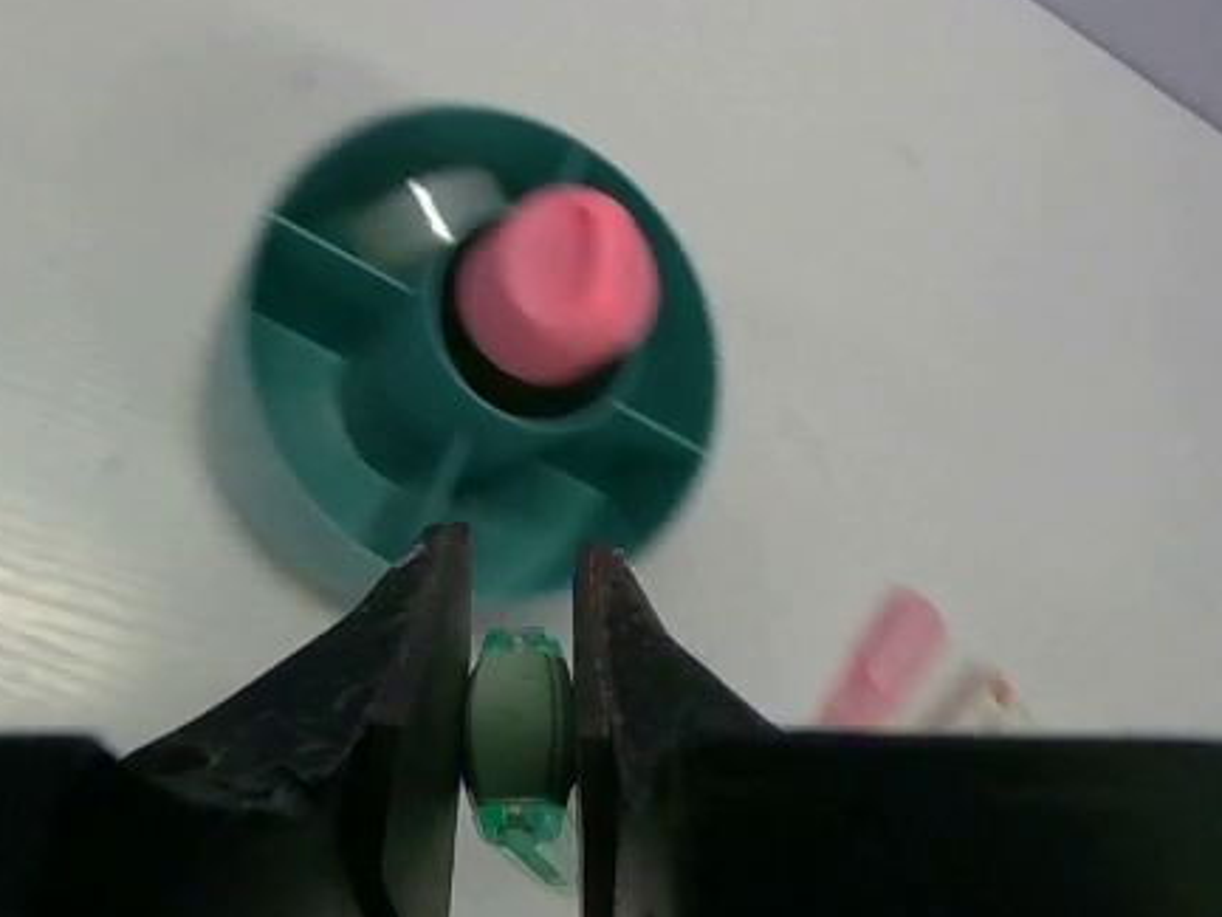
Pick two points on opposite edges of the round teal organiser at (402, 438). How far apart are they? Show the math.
Actual size ≈ 15.3 cm
Edges: (481, 111), (481, 593)
Size in the image = 593 - 111 = 482 px
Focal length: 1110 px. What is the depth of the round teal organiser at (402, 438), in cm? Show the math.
Depth = focal length · actual size / size in the image = 1110 · 15.3 / 482 = 35.2 cm
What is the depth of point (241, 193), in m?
0.394
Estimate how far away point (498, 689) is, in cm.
13.4
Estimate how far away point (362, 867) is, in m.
0.068
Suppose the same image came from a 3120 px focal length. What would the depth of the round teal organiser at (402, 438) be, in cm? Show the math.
Depth = focal length · actual size / size in the image = 3120 · 15.3 / 482 = 99.0 cm
